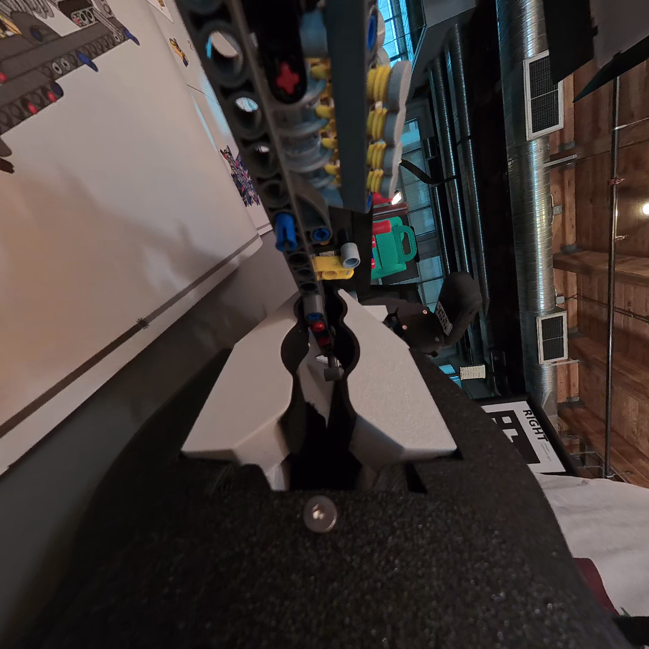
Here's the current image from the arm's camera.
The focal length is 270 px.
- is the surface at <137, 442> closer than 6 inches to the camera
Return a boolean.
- True
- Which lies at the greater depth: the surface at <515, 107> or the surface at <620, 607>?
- The surface at <515, 107>
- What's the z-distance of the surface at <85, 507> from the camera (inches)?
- 3.2 inches
